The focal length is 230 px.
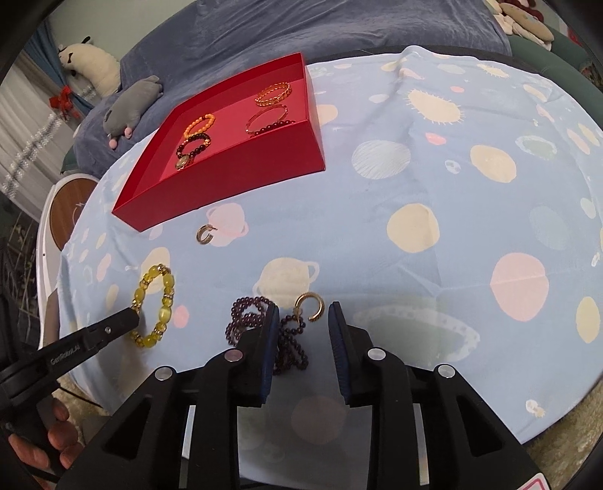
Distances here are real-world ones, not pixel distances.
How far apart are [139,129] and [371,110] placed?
111.4cm

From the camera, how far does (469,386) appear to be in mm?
55

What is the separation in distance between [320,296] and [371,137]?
14.3 centimetres

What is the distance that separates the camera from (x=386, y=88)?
0.722ft

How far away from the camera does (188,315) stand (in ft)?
0.53

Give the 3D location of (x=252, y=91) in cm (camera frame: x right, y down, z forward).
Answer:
(-8.1, -26.1, 30.4)

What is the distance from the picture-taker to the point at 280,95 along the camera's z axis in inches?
10.38

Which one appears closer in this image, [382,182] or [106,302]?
[382,182]

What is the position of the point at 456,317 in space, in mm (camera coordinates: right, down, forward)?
(83, 35, 103)

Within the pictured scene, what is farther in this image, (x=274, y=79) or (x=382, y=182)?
(x=274, y=79)

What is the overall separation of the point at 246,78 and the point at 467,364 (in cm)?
42.2

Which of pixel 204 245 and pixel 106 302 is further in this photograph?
pixel 106 302

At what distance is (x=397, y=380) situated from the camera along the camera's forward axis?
64 mm

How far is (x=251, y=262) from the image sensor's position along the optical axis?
16.3cm

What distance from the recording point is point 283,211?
17.4 cm

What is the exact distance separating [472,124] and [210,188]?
25.9 cm

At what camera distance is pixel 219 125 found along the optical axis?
295 millimetres
